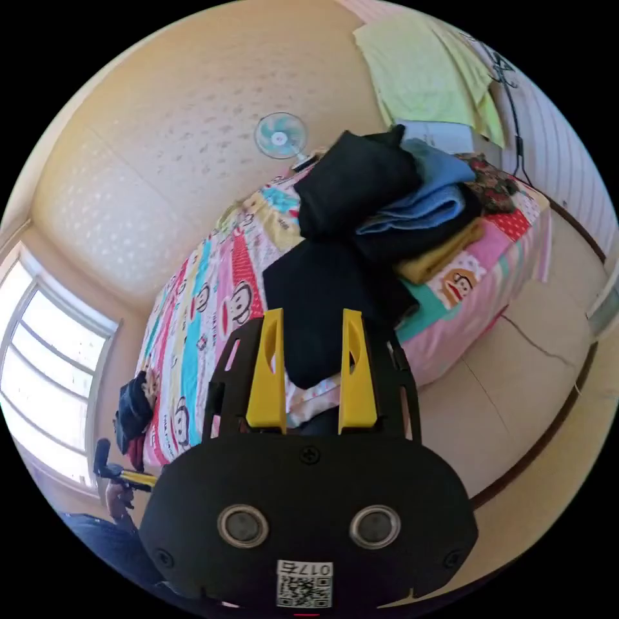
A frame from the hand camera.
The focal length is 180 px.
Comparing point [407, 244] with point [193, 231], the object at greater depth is point [193, 231].
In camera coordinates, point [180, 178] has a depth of 96 centimeters.
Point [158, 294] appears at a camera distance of 158 centimeters.
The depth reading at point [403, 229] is 25 centimeters.
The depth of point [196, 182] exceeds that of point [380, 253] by 77 centimeters.
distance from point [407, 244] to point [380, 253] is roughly 5 centimeters
